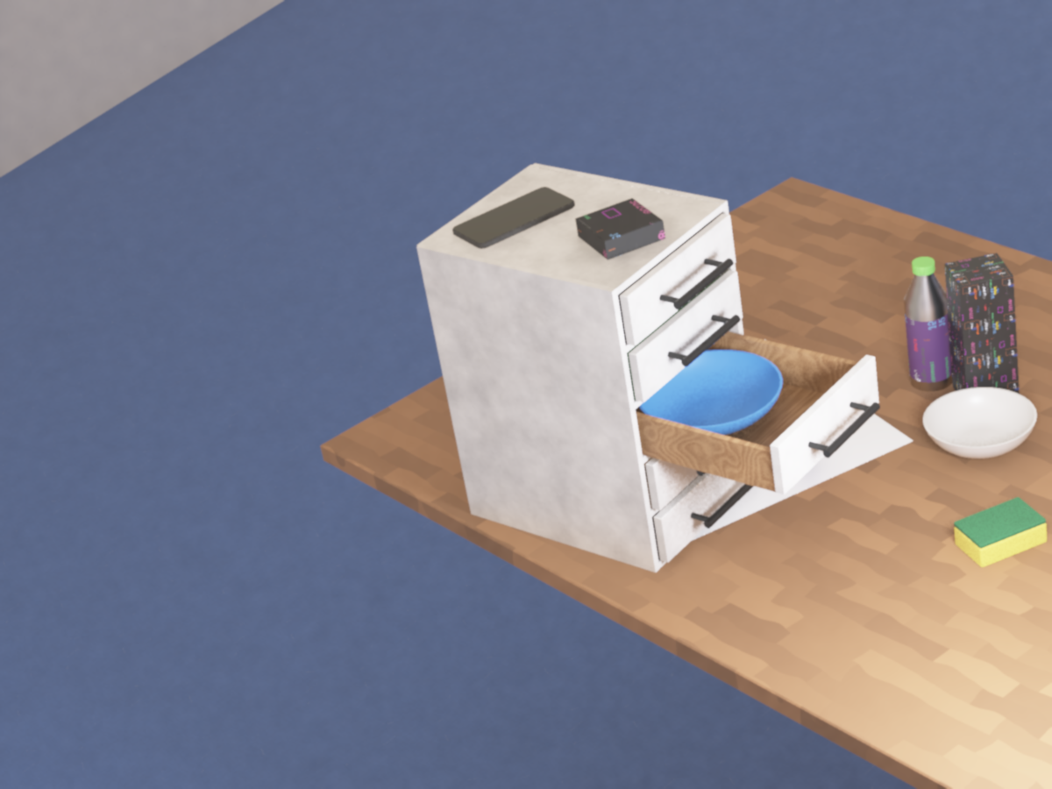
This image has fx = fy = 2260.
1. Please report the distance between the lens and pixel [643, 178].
Pixel [643, 178] is at a depth of 5.80 m.
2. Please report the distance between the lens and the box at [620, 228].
The box at [620, 228] is at a depth of 2.75 m.
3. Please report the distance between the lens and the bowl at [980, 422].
The bowl at [980, 422] is at a depth of 3.05 m.
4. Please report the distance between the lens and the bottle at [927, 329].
The bottle at [927, 329] is at a depth of 3.09 m.
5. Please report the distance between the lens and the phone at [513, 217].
The phone at [513, 217] is at a depth of 2.86 m.
